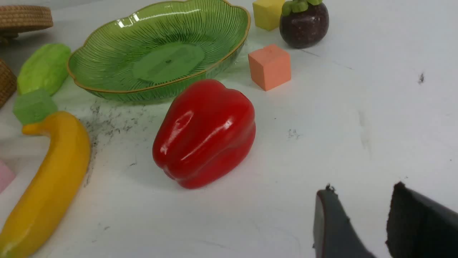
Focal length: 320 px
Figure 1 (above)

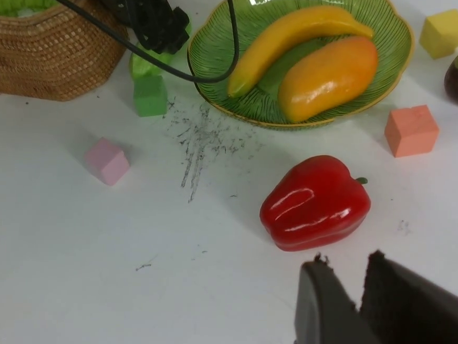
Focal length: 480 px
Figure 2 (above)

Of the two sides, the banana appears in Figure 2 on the right.
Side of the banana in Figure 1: left.
